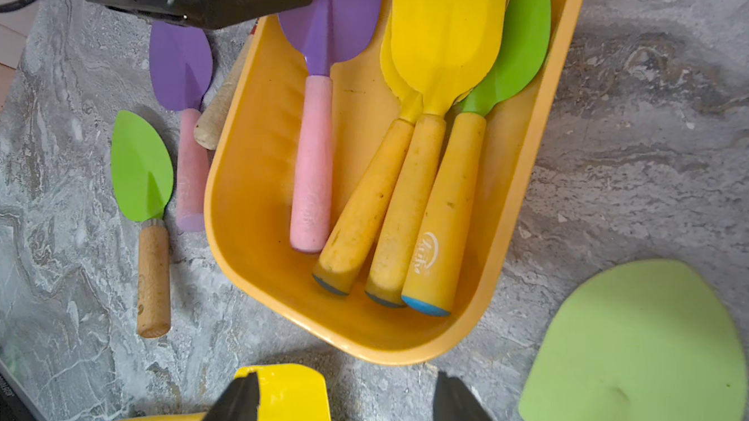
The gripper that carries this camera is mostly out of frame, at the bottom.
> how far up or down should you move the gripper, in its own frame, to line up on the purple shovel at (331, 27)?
Move the gripper 0.064 m up.
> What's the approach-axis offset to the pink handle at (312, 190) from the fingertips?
I'd say 0.143 m.
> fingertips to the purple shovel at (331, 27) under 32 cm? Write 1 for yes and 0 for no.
1
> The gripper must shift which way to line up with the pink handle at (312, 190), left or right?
Confirmed: left.
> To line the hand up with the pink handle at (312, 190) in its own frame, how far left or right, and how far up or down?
You'd move 0.025 m left and 0.020 m down.
